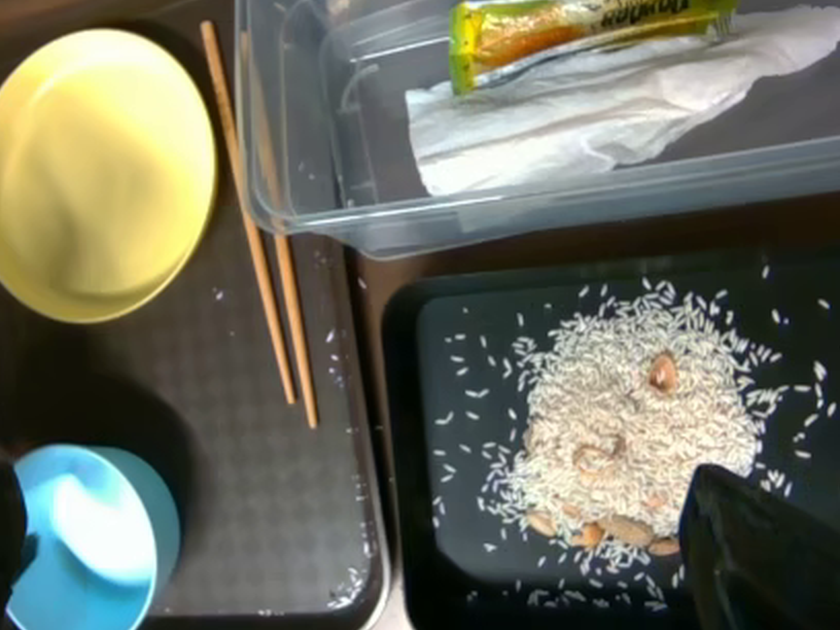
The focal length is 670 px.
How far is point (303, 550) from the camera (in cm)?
38.5
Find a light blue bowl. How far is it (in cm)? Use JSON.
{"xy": [77, 610], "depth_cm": 40.7}
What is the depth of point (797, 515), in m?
0.076
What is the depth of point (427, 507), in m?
0.364
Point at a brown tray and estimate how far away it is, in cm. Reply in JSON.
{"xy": [155, 383], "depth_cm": 42.0}
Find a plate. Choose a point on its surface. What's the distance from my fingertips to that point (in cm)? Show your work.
Where the fingertips would meet: pixel (342, 522), depth ≈ 9.5 cm
Plate: pixel (95, 157), depth ≈ 43.8 cm
Forward = object depth - fingertip depth = 43.8 - 9.5 = 34.3 cm
Right of the fingertips ≈ -16.3 cm
Down from the fingertips ≈ -11.3 cm
Total distance = √(forward² + right² + down²) = √(34.3² + (-16.3)² + (-11.3)²) = 39.6 cm
